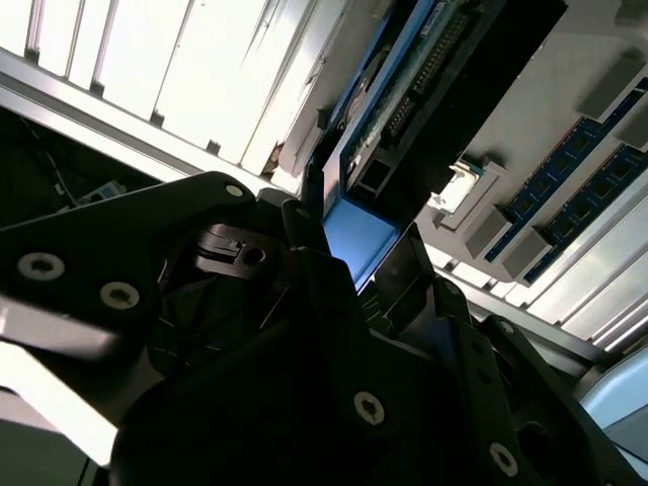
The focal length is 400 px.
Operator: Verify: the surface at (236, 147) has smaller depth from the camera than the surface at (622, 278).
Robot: yes
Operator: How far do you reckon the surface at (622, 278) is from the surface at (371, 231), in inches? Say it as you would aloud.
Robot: twelve inches
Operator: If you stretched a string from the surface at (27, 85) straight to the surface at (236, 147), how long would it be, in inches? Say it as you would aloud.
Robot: five inches
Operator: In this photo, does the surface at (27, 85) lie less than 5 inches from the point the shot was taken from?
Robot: no
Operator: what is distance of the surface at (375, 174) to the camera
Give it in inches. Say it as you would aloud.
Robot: five inches
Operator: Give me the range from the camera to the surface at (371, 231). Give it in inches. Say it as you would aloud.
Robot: five inches
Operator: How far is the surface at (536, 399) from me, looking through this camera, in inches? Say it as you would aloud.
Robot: four inches
